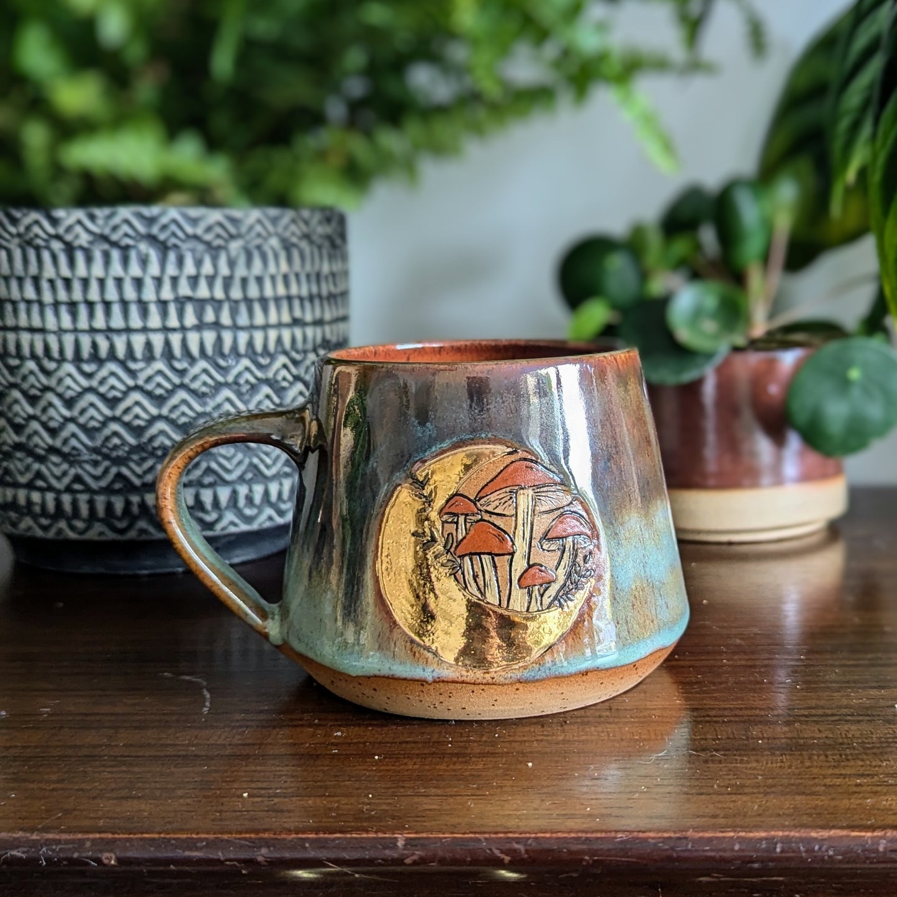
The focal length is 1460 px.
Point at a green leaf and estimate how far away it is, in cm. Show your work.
Position in the image: (812, 154)
Opposite edges: (808, 46), (815, 257)
Size in the image = √((815 - 808)² + (257 - 46)²) = 211 px
Real size ≈ 8.4 cm
Depth = focal length × real size / size in the image = 1460 × 8.4 / 211 = 58.1 cm
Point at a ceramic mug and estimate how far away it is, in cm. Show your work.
Position in the image: (462, 527)
Opposite edges: (161, 510), (675, 542)
Size in the image = √((675 - 161)² + (542 - 510)²) = 515 px
Real size ≈ 12.6 cm
Depth = focal length × real size / size in the image = 1460 × 12.6 / 515 = 35.7 cm
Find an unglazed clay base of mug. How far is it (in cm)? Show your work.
Position in the image: (483, 693)
Opposite edges: (289, 656), (661, 661)
Size in the image = √((661 - 289)² + (661 - 656)²) = 372 px
Real size ≈ 9.2 cm
Depth = focal length × real size / size in the image = 1460 × 9.2 / 372 = 36.1 cm
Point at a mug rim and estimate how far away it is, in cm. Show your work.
Position in the image: (459, 346)
Opposite edges: (324, 357), (637, 352)
Size in the image = √((637 - 324)² + (357 - 352)²) = 313 px
Real size ≈ 8.8 cm
Depth = focal length × real size / size in the image = 1460 × 8.8 / 313 = 41.0 cm
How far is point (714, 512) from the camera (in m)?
0.51
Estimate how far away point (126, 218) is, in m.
0.45
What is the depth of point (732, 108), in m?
0.68
